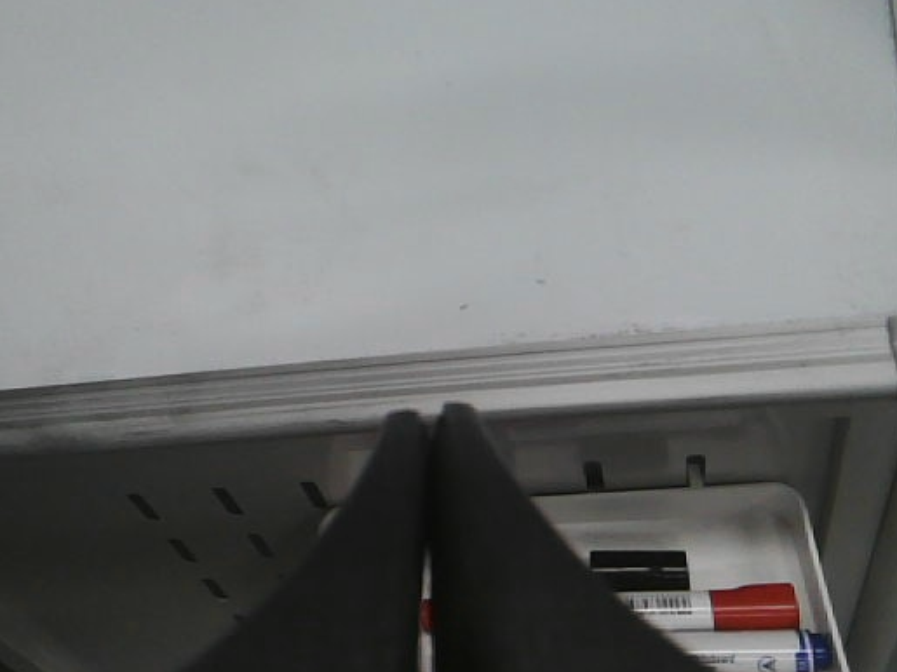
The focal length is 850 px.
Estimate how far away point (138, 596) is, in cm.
44.5
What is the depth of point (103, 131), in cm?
25.5
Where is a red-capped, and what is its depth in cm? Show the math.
Pixel: (755, 606)
Endpoints: (713, 606), (798, 606)
Size in the image = 798 − 713 = 85 px
Actual size ≈ 3.0 cm
Depth = focal length × actual size / size in the image = 850 × 3.0 / 85 = 30.0 cm
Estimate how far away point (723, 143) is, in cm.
22.4
